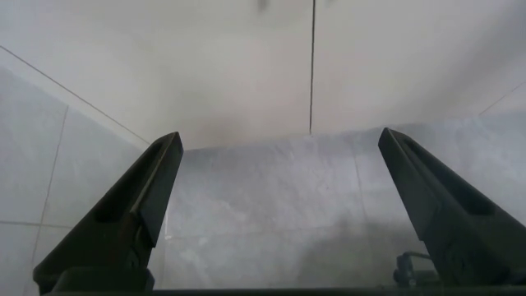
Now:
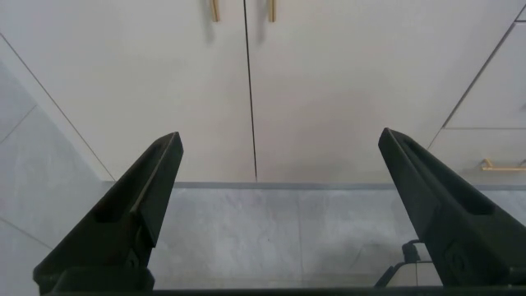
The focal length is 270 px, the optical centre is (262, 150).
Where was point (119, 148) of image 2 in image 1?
[164, 128]
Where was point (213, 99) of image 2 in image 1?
[267, 71]
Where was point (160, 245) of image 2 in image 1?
[222, 205]
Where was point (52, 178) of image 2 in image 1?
[110, 172]
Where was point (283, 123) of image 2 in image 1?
[350, 82]
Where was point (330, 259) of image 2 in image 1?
[392, 199]
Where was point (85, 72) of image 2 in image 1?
[112, 66]
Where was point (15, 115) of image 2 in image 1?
[55, 125]
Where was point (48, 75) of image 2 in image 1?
[72, 75]
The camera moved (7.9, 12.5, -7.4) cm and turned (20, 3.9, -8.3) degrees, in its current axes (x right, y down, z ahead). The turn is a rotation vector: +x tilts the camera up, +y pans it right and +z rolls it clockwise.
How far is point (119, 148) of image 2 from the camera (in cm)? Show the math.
Match in image 1: (164, 128)
Lens distortion: small
Without the rotation = (164, 128) rotated by (-20, -3.9, 8.3) degrees = (137, 208)
Parallax in y = 208 - 148 = 60 px
Pixels from centre = 208 - 150 = 58 px
Depth = (focal length × move down - pixels from centre × move ahead) / parallax = (270 × 12.5 - 58 × (-7.4)) / 60 = (3375 - (-429.2)) / 60 = 3804.2 / 60 = 63.4 cm
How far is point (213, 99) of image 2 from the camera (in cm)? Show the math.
Match in image 1: (267, 71)
Lens distortion: small
Without the rotation = (267, 71) rotated by (-20, -3.9, 8.3) degrees = (253, 167)
Parallax in y = 167 - 99 = 68 px
Pixels from centre = 167 - 150 = 17 px
Depth = (focal length × move down - pixels from centre × move ahead) / parallax = (270 × 12.5 - 17 × (-7.4)) / 68 = (3375 - (-125.8)) / 68 = 3500.8 / 68 = 51.5 cm
